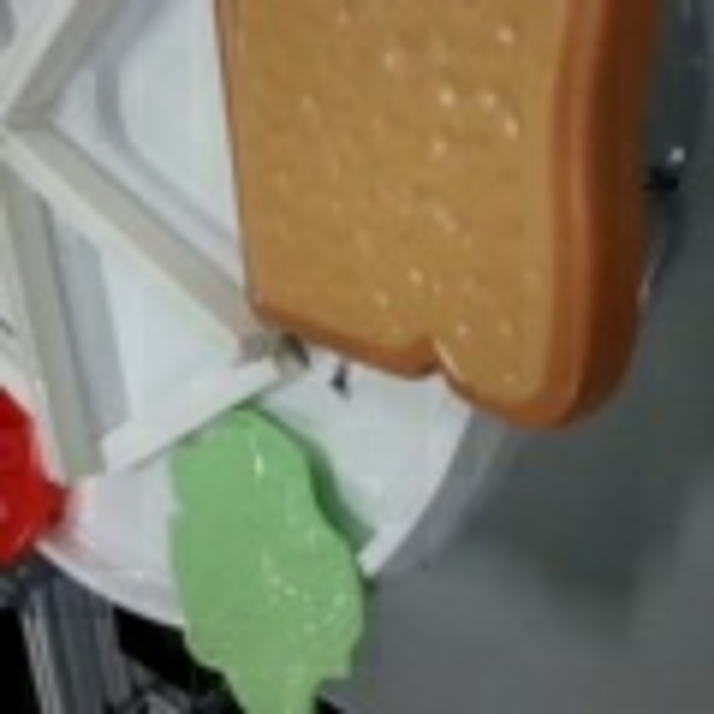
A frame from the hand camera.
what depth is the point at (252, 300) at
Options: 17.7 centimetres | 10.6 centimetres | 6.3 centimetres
17.7 centimetres
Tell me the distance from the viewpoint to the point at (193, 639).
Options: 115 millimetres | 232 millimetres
232 millimetres
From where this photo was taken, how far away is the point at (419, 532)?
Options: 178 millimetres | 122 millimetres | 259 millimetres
178 millimetres
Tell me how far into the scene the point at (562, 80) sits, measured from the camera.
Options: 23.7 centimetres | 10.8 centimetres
10.8 centimetres
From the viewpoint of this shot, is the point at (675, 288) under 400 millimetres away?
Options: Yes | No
Yes
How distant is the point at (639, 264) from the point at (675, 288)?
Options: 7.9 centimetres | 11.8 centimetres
11.8 centimetres
